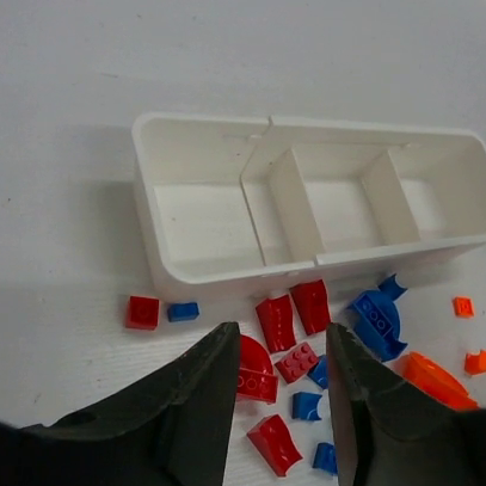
[request] Pretend the robot grabs the white tray at (254, 205) and brings it to the blue brick at (180, 311). Does the gripper carry it left or right in the frame?
[reply] Left.
[request] With respect to the image's vertical axis, is the blue brick at (180, 311) displaced down or up from the white tray at (254, 205)?
[reply] Down.
[request] If we drive the gripper forward 20 centimeters, do the fingertips go past the point where they'd be even with the blue brick at (180, 311)?
[reply] Yes.
